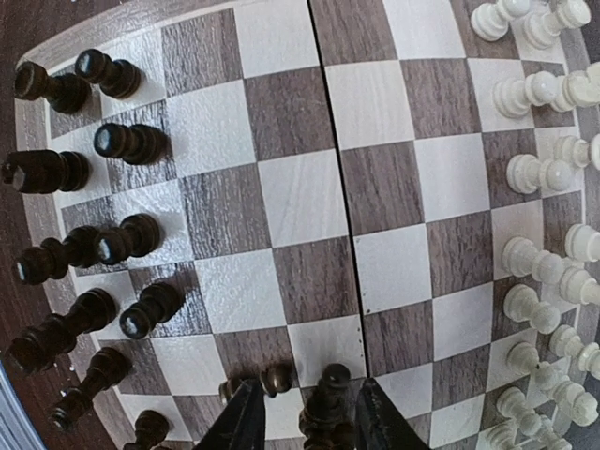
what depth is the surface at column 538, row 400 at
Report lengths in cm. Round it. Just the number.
13
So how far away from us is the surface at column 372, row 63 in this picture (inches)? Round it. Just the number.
4
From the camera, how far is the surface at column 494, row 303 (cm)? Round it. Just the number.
12
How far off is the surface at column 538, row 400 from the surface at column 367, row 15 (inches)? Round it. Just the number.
8
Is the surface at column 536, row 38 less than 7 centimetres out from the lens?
No.
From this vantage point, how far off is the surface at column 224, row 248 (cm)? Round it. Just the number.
11
